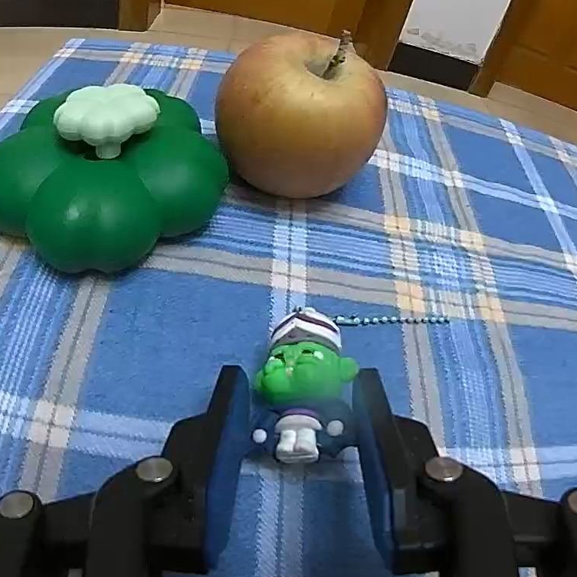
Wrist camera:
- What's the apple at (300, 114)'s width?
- 6.6 centimetres
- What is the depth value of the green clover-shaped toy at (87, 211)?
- 13.8 centimetres
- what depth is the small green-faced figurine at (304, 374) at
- 11.3 centimetres
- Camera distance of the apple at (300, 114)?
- 16.2 centimetres
